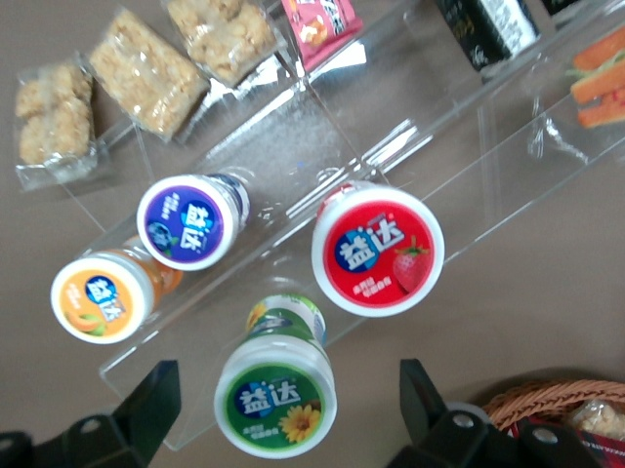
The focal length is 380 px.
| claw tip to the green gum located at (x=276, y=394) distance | 0.022 meters. |
